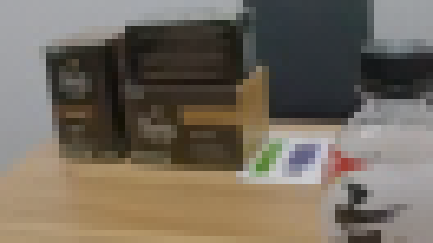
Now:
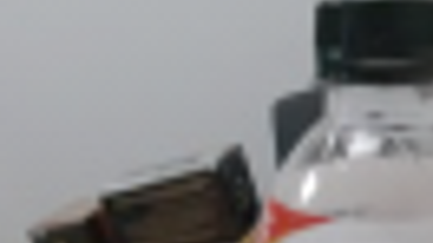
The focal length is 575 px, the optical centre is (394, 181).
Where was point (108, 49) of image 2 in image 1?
out of view
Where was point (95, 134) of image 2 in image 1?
out of view
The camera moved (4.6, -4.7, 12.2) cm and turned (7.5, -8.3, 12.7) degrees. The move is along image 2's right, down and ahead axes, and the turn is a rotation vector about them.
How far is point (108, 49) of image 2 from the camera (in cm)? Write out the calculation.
Same point in image 1: out of view, so can't triangulate
Estimated depth ≈ 170.2 cm
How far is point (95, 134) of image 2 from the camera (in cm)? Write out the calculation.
Same point in image 1: out of view, so can't triangulate
Estimated depth ≈ 179.2 cm
